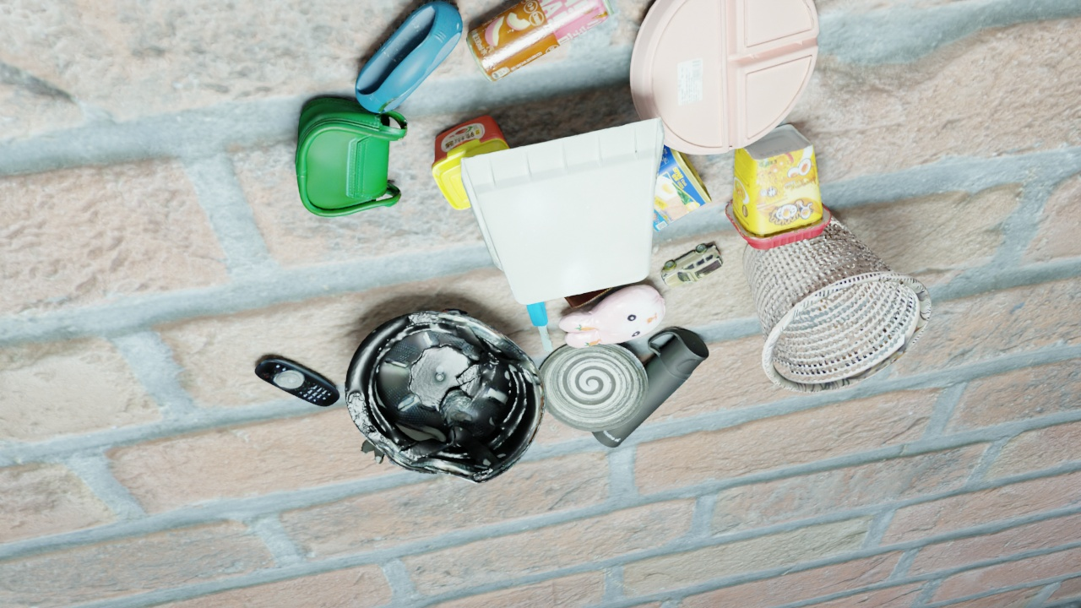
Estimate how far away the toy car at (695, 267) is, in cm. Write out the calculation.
Edges: (663, 280), (720, 251)
Physical size across the line of sight ≈ 9.3 cm
Size in the image = √((720 - 663)² + (280 - 251)²) = 64 px
Focal length ≈ 770 px
Depth = focal length × physical size / size in the image = 770 × 9.3 / 64 = 111.9 cm
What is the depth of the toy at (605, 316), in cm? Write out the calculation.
Edges: (566, 342), (663, 298)
Physical size across the line of sight ≈ 15.8 cm
Size in the image = √((663 - 566)² + (342 - 298)²) = 107 px
Depth = focal length × physical size / size in the image = 770 × 15.8 / 107 = 113.7 cm
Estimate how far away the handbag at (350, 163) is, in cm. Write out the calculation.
Edges: (346, 97), (346, 215)
Physical size across the line of sight ≈ 13.2 cm
Size in the image = 215 - 97 = 118 px
Depth = focal length × physical size / size in the image = 770 × 13.2 / 118 = 86.1 cm
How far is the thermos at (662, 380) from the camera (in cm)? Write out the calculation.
Edges: (694, 332), (596, 439)
Physical size across the line of sight ≈ 24.1 cm
Size in the image = √((694 - 596)² + (439 - 332)²) = 145 px
Depth = focal length × physical size / size in the image = 770 × 24.1 / 145 = 128.0 cm
